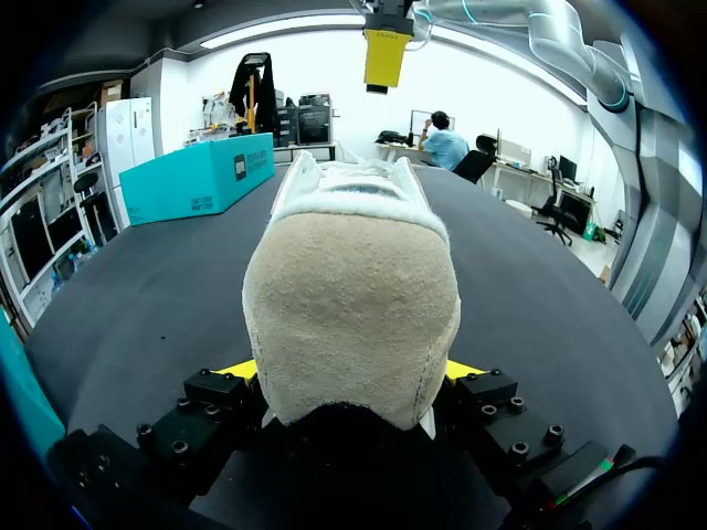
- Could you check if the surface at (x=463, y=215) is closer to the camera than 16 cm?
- No
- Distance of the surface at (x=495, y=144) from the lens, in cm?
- 157.1 cm
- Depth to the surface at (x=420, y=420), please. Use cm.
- 6.4 cm
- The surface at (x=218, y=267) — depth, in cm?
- 23.0 cm
